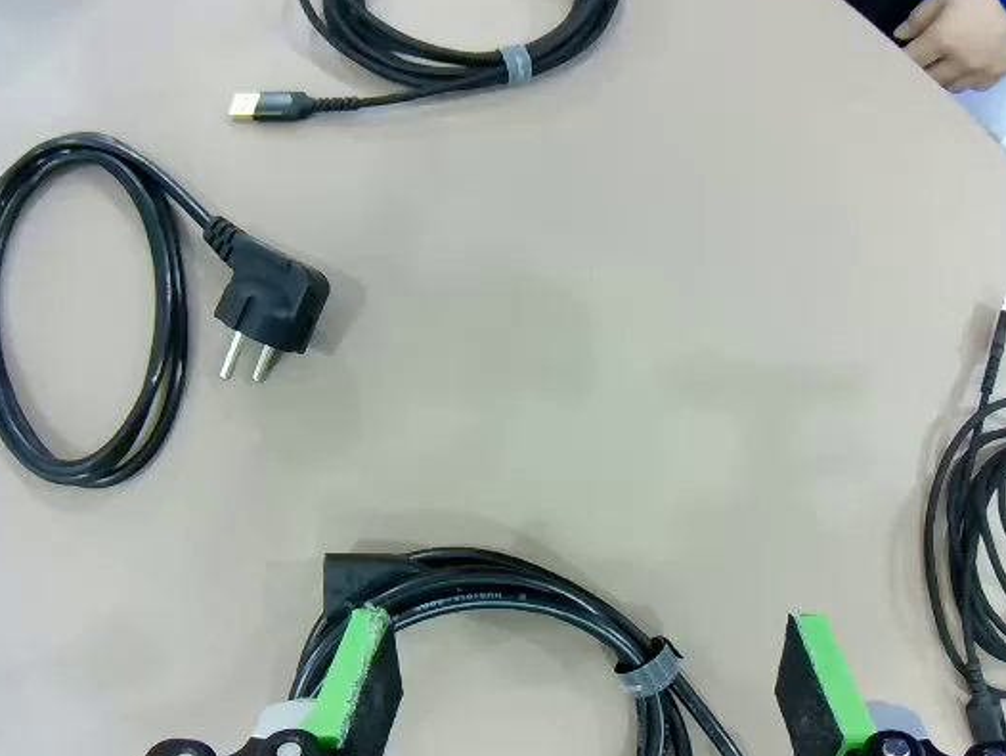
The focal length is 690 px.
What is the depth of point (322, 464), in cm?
24.2
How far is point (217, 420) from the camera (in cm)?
23.7
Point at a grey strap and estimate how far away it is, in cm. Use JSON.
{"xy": [658, 672], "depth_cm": 23.3}
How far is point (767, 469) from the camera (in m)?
0.271
